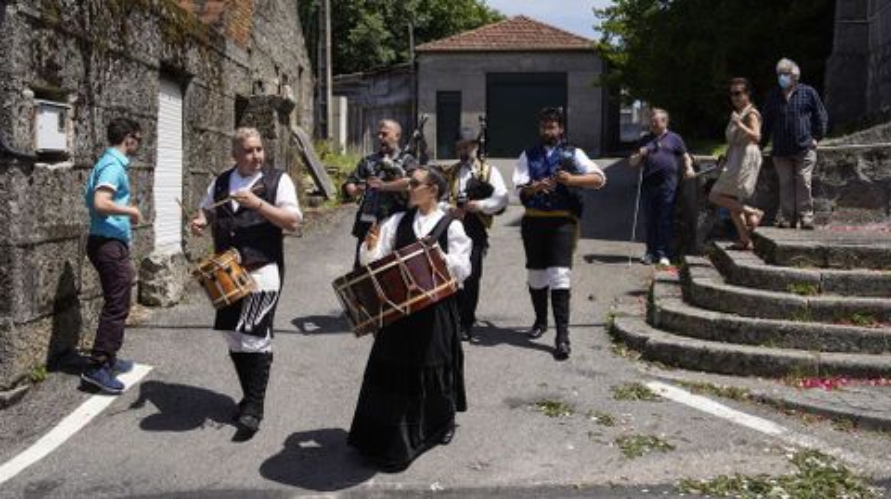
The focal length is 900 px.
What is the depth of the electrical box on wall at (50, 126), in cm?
648.2
